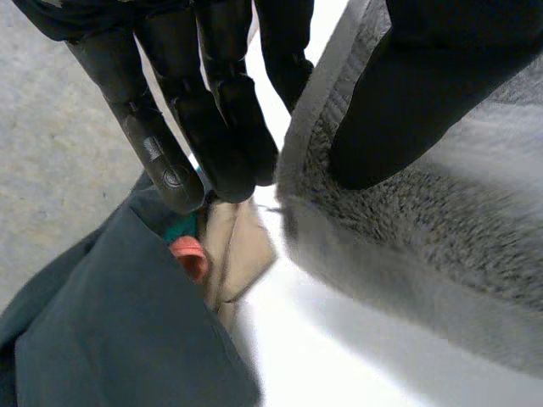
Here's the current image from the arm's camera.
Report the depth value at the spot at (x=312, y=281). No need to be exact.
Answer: 28 cm
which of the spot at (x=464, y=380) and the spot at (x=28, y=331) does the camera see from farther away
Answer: The spot at (x=28, y=331)
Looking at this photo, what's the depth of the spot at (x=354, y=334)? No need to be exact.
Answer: 24 cm
